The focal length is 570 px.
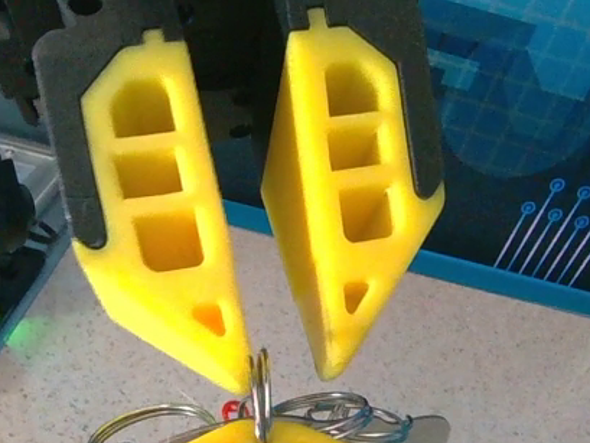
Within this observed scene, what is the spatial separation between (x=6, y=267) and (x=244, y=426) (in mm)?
489

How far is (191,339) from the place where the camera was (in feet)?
0.306

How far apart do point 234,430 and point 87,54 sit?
0.223 feet

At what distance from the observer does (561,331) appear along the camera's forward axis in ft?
2.249

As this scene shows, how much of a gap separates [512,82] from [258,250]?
34.5 centimetres

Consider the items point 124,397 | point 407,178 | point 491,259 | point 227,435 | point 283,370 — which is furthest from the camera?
point 491,259

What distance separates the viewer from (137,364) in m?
0.463

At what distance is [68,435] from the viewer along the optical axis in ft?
1.283

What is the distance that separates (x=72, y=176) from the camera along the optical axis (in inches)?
3.64

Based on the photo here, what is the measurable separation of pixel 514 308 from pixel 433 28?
1.126ft

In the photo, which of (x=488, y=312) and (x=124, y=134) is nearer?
(x=124, y=134)

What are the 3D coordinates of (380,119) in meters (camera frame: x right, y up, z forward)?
(0.016, 0.019, 0.106)

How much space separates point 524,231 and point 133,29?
0.738 m

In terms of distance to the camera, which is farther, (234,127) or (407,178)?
(234,127)

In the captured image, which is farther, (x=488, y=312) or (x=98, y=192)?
(x=488, y=312)

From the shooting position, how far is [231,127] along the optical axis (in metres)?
0.155

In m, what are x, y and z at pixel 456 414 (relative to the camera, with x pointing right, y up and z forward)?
(0.148, -0.177, 0.520)

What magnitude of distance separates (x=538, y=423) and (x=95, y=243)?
0.553 meters

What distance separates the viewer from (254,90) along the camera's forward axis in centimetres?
14.3

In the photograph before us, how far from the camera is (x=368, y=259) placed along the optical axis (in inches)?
4.05

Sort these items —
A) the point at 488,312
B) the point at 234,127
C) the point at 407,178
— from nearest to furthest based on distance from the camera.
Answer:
the point at 407,178, the point at 234,127, the point at 488,312

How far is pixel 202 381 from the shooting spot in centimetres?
46.7

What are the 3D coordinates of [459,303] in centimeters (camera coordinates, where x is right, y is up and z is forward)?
(19.3, -9.7, 67.5)
